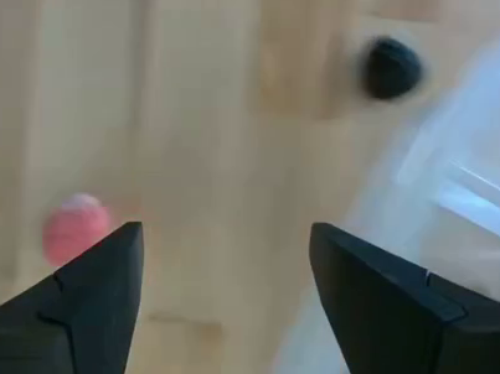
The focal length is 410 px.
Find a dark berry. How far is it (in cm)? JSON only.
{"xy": [388, 67], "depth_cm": 18.0}
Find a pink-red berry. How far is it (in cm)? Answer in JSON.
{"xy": [73, 228], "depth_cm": 17.2}
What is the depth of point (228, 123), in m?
0.176
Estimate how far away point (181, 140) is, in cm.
17.5
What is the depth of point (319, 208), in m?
0.178
